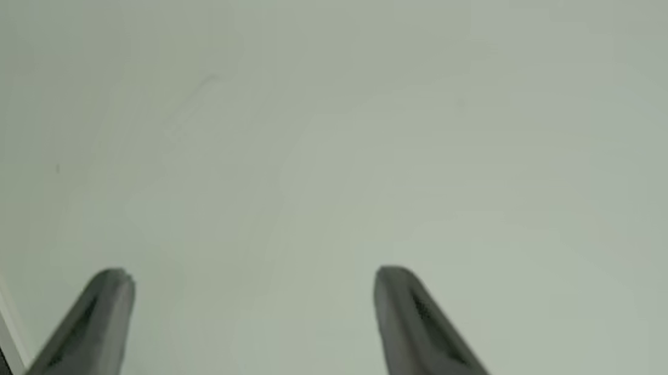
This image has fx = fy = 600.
Q: For this image, determine the depth of the spot at (391,121). Roughly is fine. Tell me briefly.
A: That's 23 inches.
Q: How far off is the spot at (391,121) from the spot at (259,267)? Roughly is fine. Tell me briefly.
A: The distance is about 9 inches.
Q: Find the distance between the spot at (146,223) and the camera. Roughly is fine. Tell me briefly.
A: It's 25 inches away.
Q: Please give distance of the spot at (146,223) from the spot at (422,13). Roughly is fine. Tell me briefly.
A: The distance is about 14 inches.
Q: Which one is deeper in the image, the spot at (259,267) or the spot at (422,13)? Tell me briefly.
A: The spot at (259,267) sits farther back.
Q: Is the camera closer to the spot at (163,239) than to the spot at (347,9)? (Y/N)
A: N
